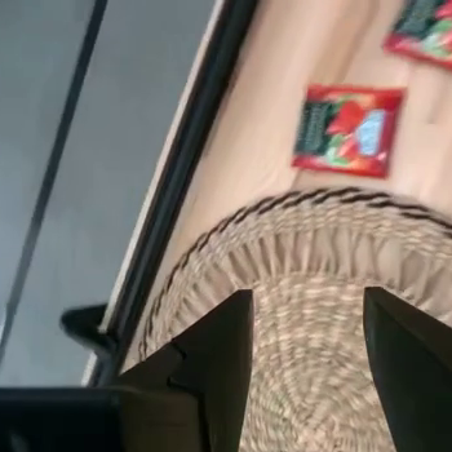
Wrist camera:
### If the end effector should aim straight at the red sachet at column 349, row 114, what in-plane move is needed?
1.8 inches to the right and 1.4 inches up to line up with the red sachet at column 349, row 114.

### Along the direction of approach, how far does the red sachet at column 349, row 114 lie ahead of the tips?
8.7 inches more.

